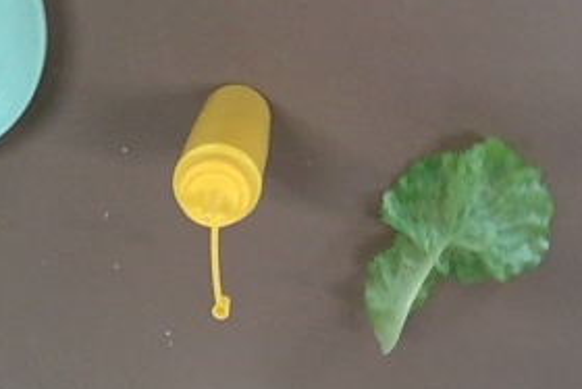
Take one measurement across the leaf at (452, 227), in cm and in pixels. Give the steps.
Actual size ≈ 14.2 cm
Edge pixels: (368, 277), (540, 176)
Apparent size = √((540 - 368)² + (277 - 176)²) = 199 px
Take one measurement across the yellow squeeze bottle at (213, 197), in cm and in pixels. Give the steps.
Actual size ≈ 4.4 cm
Edge pixels: (172, 187), (253, 208)
Apparent size = √((253 - 172)² + (208 - 187)²) = 84 px
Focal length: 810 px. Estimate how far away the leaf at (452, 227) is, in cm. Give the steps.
Distance from the camera = focal length · actual size / apparent size = 810 · 14.2 / 199 = 57.8 cm
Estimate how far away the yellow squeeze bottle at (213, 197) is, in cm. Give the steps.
Distance from the camera = focal length · actual size / apparent size = 810 · 4.4 / 84 = 42.4 cm
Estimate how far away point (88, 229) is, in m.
0.60
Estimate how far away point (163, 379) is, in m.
0.64
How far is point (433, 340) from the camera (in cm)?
62.7
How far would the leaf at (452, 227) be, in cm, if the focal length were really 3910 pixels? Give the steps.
Distance from the camera = focal length · actual size / apparent size = 3910 · 14.2 / 199 = 279.0 cm
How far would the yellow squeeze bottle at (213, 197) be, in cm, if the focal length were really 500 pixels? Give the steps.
Distance from the camera = focal length · actual size / apparent size = 500 · 4.4 / 84 = 26.2 cm
